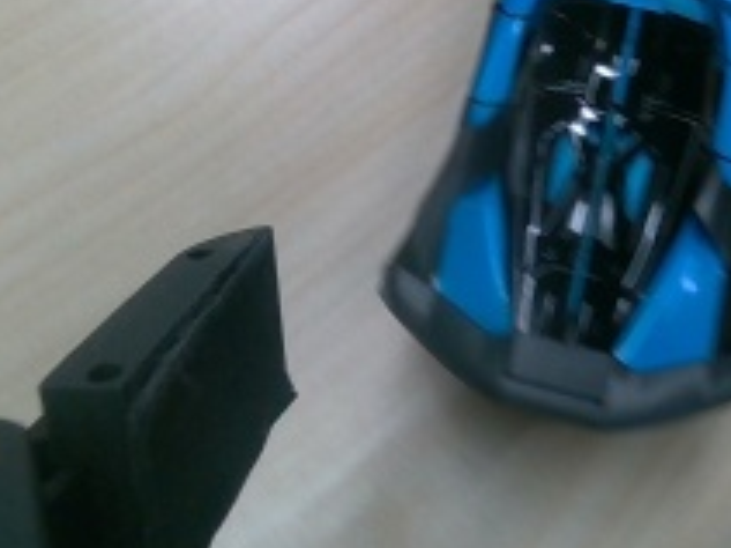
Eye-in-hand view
### What depth would a depth sensor at the camera report for the surface at 666,230? Answer in metres. Just the number.
0.136

### Let me know the depth of the surface at 119,490. Answer in metres. Just the number.
0.071

### Not the pixel distance, the real one: how far is the surface at 19,313 from the surface at 666,230? Answer in metres. Just the number.
0.139

### hey which is further back, the surface at 1,185 or the blue toy car located at 614,147
surface at 1,185

### At what distance from the camera does the surface at 53,265 appear? Answer in metres. Just the number.
0.181

### Given the surface at 74,421 and the surface at 566,279, return the one farther from the camera.
surface at 566,279

